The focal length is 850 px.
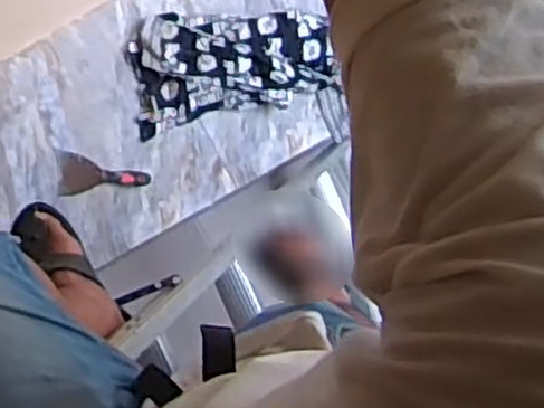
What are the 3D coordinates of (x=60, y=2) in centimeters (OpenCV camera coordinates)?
(-42.5, -40.5, 169.4)

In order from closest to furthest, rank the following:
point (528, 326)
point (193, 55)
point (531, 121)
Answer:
point (528, 326) < point (531, 121) < point (193, 55)

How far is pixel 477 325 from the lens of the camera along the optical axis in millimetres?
245

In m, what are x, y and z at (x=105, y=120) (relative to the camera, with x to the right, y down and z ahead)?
(-0.348, -0.175, 1.765)

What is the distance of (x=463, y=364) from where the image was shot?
0.804ft

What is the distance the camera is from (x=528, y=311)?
0.238m

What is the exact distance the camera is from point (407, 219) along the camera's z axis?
0.959 feet

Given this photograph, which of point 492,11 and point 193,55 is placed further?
point 193,55

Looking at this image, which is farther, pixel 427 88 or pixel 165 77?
pixel 165 77

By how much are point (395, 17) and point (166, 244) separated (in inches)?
77.22

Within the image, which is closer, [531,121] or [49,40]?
[531,121]

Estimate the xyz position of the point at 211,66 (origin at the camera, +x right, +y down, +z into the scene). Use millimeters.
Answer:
(-125, -285, 1756)

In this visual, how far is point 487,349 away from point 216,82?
155.8cm

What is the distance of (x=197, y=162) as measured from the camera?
178.3 centimetres

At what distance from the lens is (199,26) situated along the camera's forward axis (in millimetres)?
1758

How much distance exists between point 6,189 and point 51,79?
24.8cm

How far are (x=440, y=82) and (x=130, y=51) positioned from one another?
5.028ft

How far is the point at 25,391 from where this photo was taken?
63.9 centimetres

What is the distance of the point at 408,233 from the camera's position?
0.292 m

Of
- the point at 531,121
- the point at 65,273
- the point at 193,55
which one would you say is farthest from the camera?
the point at 193,55

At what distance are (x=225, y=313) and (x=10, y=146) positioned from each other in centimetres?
75.1

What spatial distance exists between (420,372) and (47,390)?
0.456m

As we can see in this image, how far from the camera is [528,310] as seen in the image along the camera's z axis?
23.9 centimetres
